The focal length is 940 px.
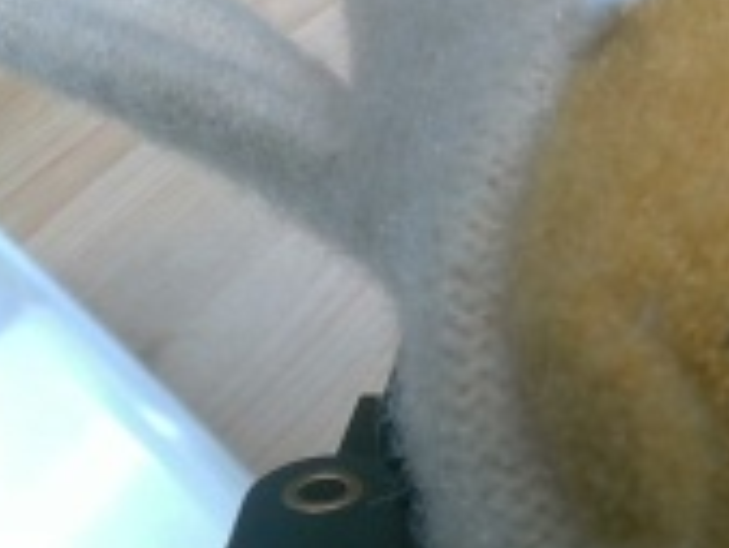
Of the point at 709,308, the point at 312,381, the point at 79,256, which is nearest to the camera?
the point at 709,308

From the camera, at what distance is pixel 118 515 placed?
0.28 meters

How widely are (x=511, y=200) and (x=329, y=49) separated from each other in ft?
0.86

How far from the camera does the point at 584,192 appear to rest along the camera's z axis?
70mm

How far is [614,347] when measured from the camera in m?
0.07

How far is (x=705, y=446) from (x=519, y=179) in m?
0.03

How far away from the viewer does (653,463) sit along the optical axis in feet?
0.21

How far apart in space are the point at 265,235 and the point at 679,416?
246 millimetres

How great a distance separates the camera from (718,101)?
6.7 cm

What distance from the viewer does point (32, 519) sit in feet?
0.91

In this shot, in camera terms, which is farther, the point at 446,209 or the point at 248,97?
the point at 248,97

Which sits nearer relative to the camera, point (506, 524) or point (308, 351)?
point (506, 524)

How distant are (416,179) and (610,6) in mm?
21

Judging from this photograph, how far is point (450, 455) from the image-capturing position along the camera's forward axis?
72mm

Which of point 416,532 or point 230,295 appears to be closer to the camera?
point 416,532

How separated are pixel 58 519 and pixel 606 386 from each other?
0.789 ft

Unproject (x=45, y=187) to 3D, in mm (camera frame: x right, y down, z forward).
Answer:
(-94, -25, 317)

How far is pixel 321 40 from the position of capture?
32.6 centimetres

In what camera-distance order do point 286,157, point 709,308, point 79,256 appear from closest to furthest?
point 709,308 → point 286,157 → point 79,256

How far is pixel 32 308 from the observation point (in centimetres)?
30.0

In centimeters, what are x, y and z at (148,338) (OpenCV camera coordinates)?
(-6.1, 2.0, 29.5)

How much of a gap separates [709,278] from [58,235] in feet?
0.89

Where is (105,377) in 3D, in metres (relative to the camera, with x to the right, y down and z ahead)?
(-0.072, 0.031, 0.289)
